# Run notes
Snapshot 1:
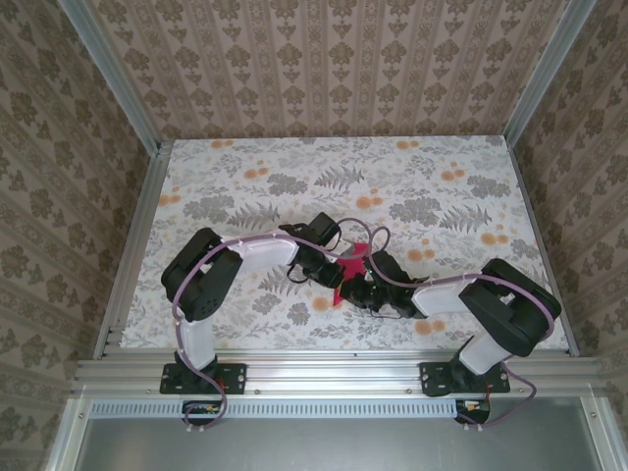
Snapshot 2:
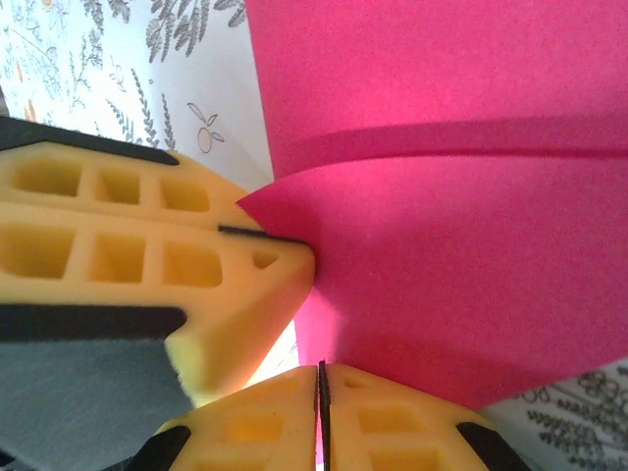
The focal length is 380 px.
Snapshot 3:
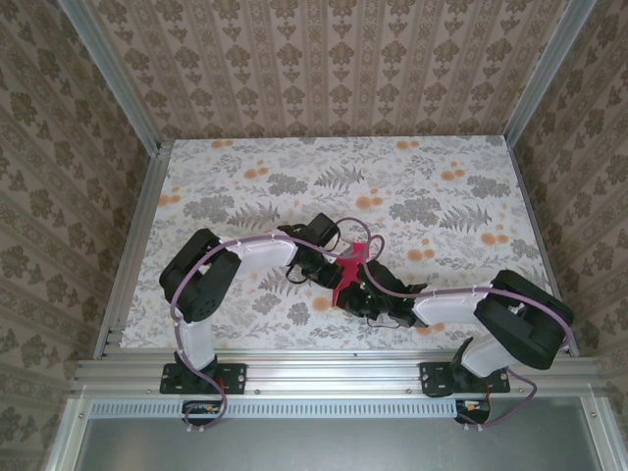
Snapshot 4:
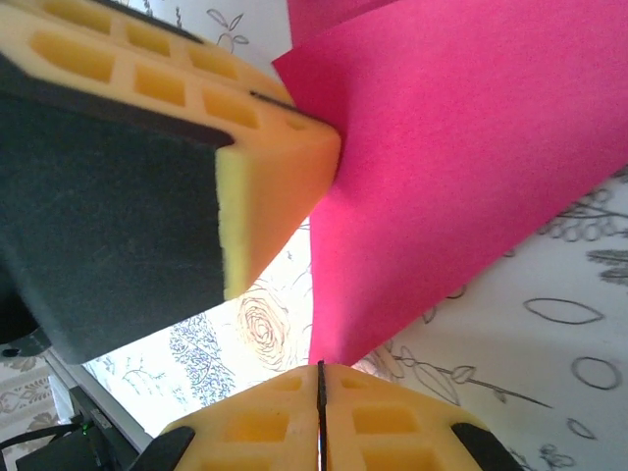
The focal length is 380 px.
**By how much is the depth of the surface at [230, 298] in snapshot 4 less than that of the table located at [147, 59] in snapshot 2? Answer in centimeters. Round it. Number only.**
6

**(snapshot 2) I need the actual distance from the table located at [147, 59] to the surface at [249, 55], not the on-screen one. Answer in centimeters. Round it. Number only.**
6

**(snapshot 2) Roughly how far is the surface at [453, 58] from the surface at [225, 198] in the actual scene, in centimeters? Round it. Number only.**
5

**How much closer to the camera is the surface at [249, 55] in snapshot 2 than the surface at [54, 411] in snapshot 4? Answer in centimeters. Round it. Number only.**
50

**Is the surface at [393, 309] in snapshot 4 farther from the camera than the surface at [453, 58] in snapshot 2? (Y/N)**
Y

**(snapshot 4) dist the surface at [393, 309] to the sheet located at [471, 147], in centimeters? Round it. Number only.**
4

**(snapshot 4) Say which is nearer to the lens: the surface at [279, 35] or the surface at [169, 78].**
surface at [169, 78]

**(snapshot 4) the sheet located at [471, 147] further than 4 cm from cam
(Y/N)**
Y

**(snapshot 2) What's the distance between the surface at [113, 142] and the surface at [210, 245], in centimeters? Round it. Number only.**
3

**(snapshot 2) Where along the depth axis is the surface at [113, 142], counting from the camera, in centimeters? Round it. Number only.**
8

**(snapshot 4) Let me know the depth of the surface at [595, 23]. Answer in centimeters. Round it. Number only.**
5

